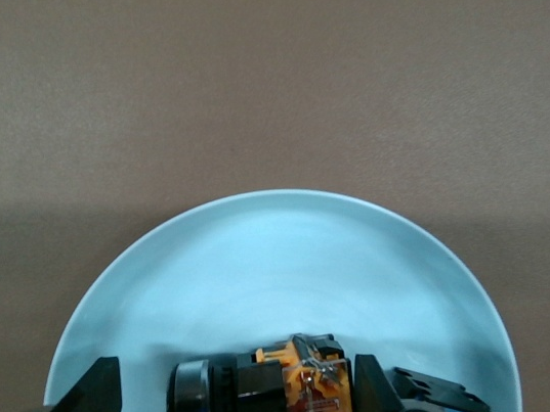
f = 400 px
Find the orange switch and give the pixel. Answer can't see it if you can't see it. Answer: (x=261, y=405)
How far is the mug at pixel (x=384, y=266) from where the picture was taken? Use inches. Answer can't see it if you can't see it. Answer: can't see it
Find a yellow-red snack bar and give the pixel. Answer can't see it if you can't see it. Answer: can't see it
